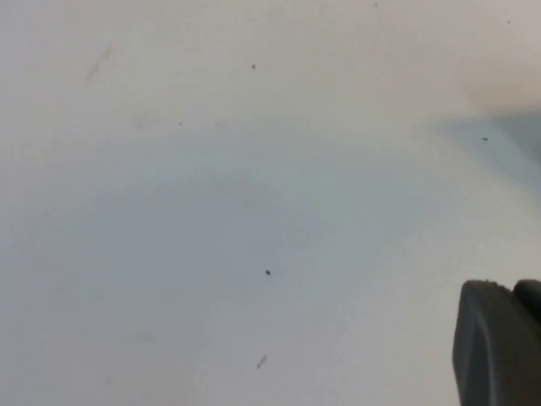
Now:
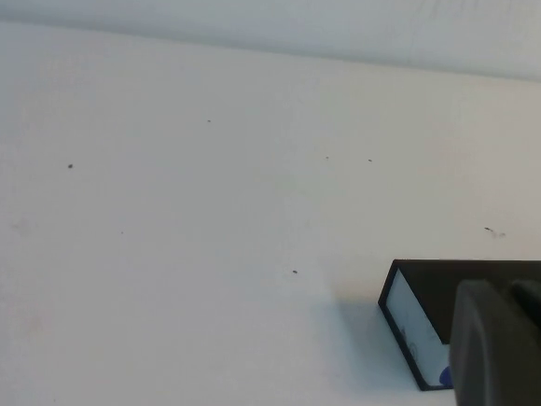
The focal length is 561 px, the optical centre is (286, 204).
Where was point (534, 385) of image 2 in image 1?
on the gripper
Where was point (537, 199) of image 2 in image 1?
out of view
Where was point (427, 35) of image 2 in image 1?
out of view
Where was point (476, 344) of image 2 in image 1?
on the gripper
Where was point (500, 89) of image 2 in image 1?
out of view
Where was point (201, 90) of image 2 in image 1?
out of view
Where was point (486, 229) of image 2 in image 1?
out of view
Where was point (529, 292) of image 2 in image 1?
on the gripper
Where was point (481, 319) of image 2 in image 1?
on the gripper
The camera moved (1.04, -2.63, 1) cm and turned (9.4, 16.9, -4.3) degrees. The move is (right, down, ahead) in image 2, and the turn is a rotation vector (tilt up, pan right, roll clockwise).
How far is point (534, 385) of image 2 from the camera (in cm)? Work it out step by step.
In image 1: it moves with the camera, so can't triangulate
Depth: about 7.0 cm
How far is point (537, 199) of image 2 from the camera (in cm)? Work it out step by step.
In image 1: out of view, so can't triangulate
Depth: about 45.9 cm
